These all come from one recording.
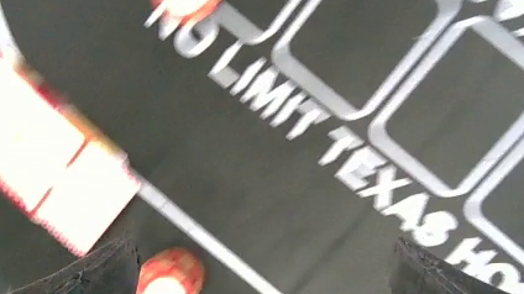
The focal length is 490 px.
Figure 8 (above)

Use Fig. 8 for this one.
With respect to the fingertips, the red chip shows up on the left side of the frame.
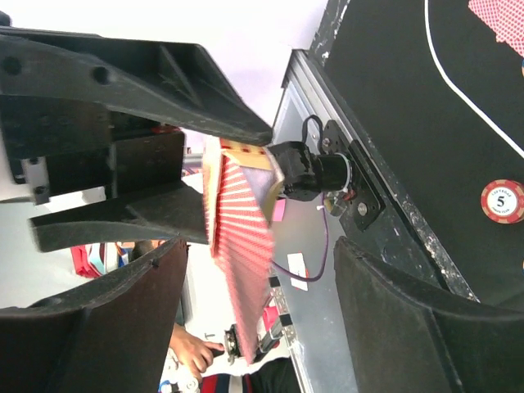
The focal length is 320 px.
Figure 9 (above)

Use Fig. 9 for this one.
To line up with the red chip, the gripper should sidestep right.
